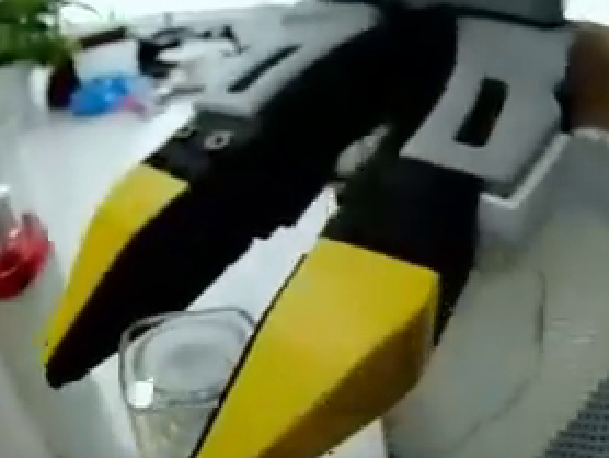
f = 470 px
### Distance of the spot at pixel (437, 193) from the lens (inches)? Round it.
3 inches

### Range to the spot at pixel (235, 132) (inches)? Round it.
4 inches

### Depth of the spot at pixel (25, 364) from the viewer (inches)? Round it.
5 inches

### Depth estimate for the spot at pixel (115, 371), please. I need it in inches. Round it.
10 inches

